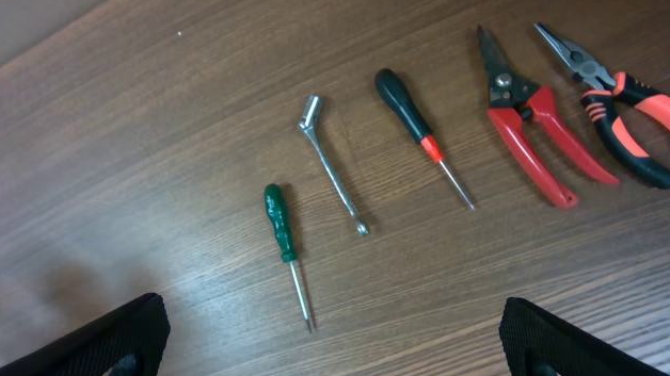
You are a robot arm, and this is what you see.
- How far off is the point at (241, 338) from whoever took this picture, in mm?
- 317 mm
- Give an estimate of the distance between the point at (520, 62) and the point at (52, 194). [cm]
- 51.8 cm
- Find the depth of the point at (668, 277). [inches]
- 9.9 in
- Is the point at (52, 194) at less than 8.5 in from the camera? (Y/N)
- N
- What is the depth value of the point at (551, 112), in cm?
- 27.4 cm
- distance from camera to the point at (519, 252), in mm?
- 278 mm
